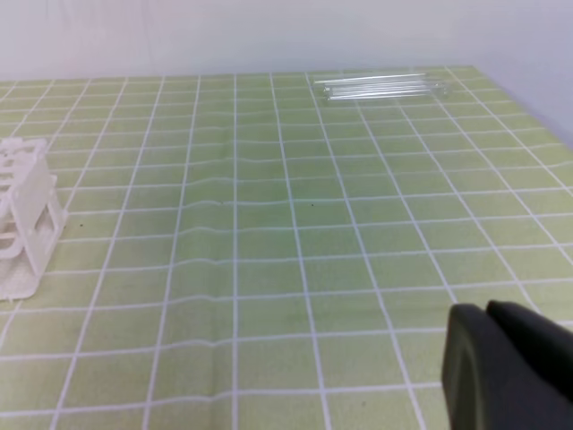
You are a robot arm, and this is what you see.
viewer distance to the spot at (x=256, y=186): 479 millimetres
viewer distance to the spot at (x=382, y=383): 295 millimetres
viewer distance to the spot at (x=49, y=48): 713 millimetres
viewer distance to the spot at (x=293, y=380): 298 millimetres
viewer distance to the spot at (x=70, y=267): 385 millimetres
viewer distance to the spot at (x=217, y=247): 403 millimetres
